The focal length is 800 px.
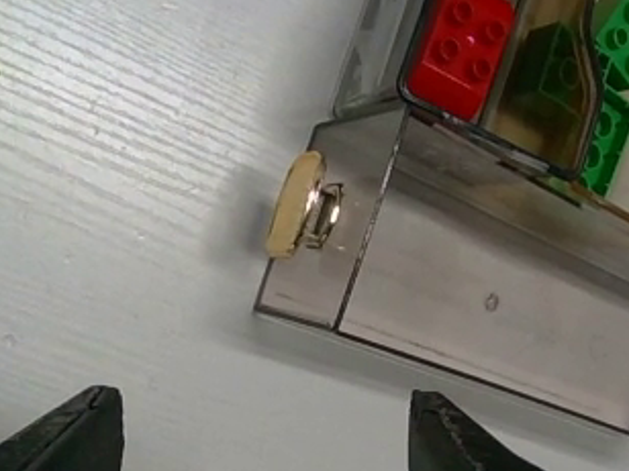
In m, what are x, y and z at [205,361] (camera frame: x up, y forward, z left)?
(-0.049, 0.304, 0.042)

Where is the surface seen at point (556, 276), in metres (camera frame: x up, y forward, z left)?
(-0.020, 0.385, -0.115)

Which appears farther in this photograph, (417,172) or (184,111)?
(417,172)

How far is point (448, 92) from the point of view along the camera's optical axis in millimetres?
328

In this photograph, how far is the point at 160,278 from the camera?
29.6 centimetres

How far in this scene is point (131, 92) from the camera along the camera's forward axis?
0.291 m

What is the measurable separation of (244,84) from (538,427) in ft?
0.700

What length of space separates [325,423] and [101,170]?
5.36 inches

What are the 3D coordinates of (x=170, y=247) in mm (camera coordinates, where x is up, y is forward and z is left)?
(-5, 298, 53)

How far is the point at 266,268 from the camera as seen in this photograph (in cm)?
31.6

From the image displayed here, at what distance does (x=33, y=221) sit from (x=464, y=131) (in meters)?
0.150

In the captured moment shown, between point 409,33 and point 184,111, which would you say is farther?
point 184,111

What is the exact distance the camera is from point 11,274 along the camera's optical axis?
271 mm

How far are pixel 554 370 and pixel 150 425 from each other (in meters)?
0.200

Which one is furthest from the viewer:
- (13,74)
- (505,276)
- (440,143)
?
(505,276)

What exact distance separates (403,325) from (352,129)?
0.310ft

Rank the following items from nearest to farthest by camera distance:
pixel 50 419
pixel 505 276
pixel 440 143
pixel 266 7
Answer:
pixel 50 419, pixel 440 143, pixel 266 7, pixel 505 276

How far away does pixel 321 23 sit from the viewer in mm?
326

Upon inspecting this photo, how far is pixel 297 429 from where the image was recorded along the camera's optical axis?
12.70 inches

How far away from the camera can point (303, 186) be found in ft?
0.912

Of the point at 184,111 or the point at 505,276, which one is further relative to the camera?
the point at 505,276

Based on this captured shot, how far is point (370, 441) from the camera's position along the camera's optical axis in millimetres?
339

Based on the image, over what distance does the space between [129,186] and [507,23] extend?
0.542 ft
